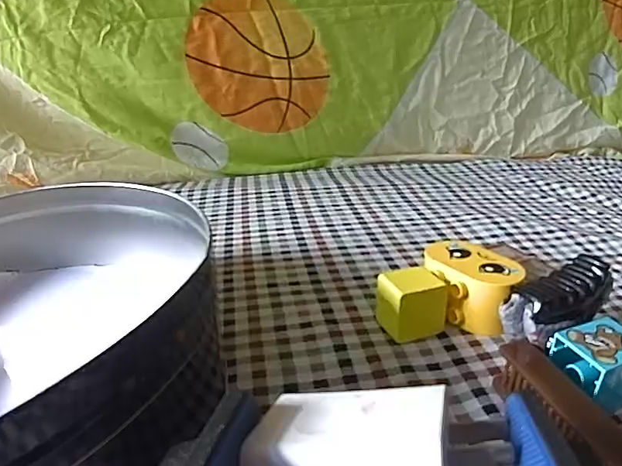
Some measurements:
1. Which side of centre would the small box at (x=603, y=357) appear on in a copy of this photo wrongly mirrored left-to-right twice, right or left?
right
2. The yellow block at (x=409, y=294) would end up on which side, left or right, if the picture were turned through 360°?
right
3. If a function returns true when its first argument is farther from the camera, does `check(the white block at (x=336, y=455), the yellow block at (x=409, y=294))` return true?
no
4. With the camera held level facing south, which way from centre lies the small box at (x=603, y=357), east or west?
west
